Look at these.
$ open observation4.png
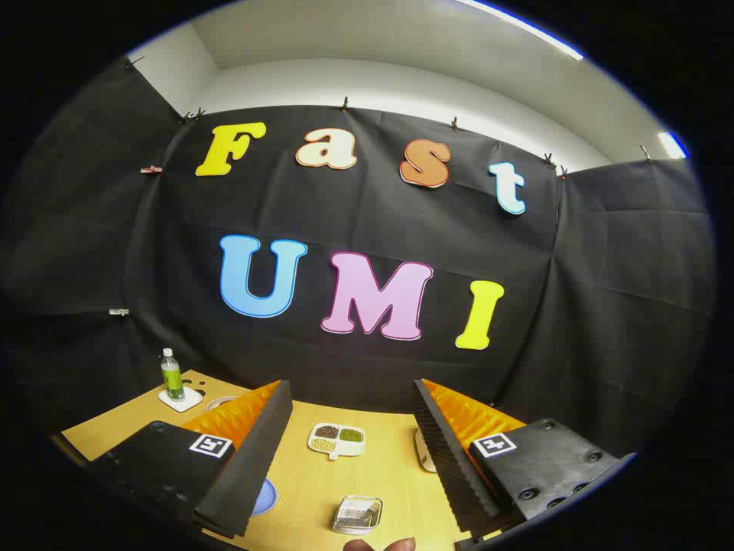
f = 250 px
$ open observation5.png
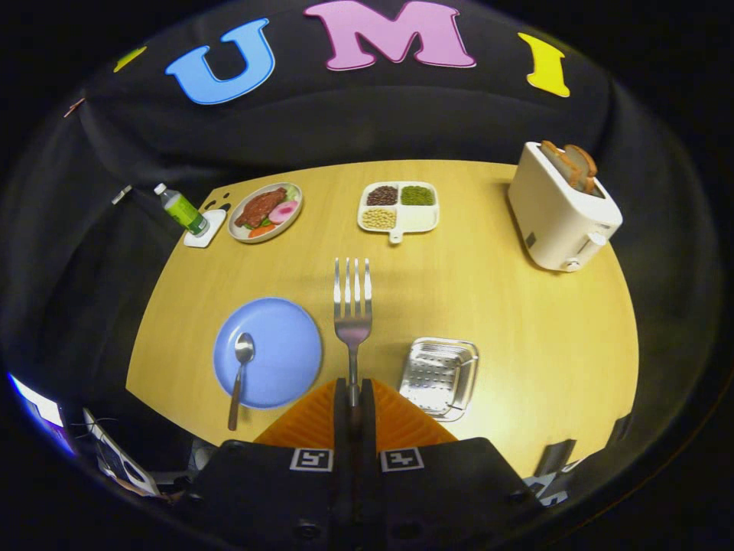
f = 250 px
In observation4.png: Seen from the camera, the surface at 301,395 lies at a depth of 87 cm.
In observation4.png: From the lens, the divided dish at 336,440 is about 57 cm away.
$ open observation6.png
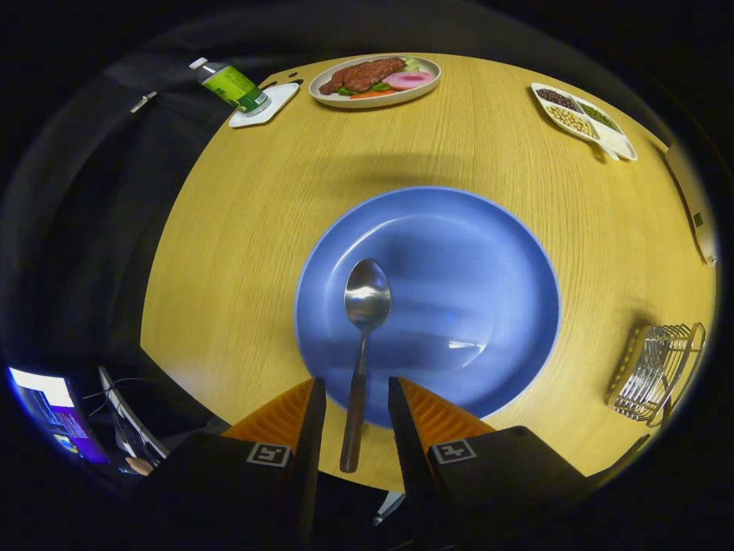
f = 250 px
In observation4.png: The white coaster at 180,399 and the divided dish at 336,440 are 55 cm apart.
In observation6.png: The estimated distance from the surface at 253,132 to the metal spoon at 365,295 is 40 cm.
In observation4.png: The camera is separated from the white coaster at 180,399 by 56 cm.
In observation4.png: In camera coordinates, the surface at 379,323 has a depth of 88 cm.
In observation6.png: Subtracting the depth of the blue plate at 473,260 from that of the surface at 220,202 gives 13 cm.
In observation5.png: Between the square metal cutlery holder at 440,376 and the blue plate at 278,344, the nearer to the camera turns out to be the square metal cutlery holder.
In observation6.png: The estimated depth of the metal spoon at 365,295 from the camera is 21 cm.
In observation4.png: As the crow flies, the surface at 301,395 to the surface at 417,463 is 56 cm.
